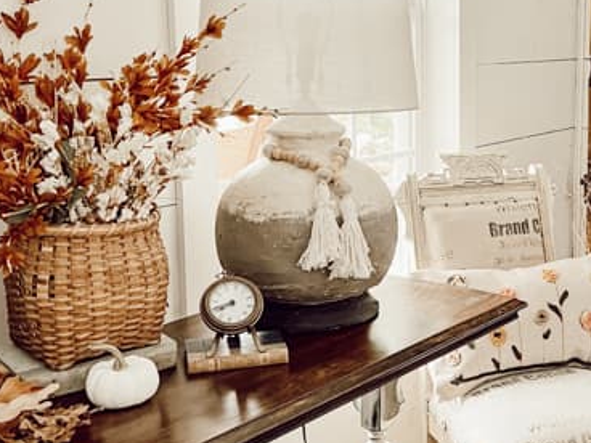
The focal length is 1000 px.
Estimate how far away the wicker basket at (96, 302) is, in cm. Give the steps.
Endpoints: (3, 285), (169, 285)
Physical size ≈ 22.7 cm
Apparent size = 169 - 3 = 166 px
Depth = focal length · physical size / apparent size = 1000 · 22.7 / 166 = 136.7 cm
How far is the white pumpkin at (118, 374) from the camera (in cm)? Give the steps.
Endpoints: (84, 380), (160, 380)
Physical size ≈ 10.1 cm
Apparent size = 160 - 84 = 76 px
Depth = focal length · physical size / apparent size = 1000 · 10.1 / 76 = 132.9 cm
